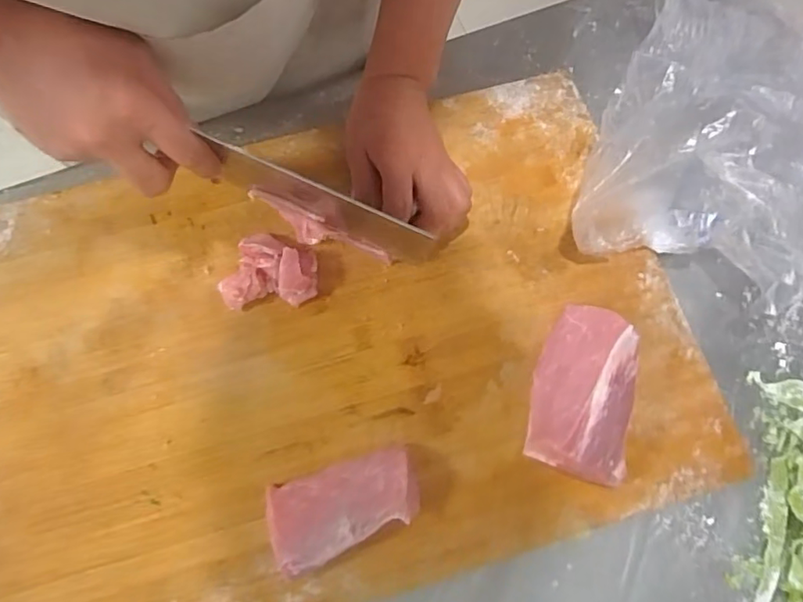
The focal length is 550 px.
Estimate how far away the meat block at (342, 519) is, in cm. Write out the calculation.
Opposite edges: (269, 537), (417, 483)
Physical span ≈ 11.2 cm
Apparent span = sqrt((417 - 269)^2 + (537 - 483)^2) = 158 px
Depth = focal length * physical span / apparent span = 550 * 11.2 / 158 = 39.0 cm
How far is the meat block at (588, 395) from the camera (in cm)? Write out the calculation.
Opposite edges: (599, 307), (579, 479)
Physical span ≈ 12.9 cm
Apparent span = sqrt((599 - 579)^2 + (479 - 307)^2) = 173 px
Depth = focal length * physical span / apparent span = 550 * 12.9 / 173 = 41.0 cm
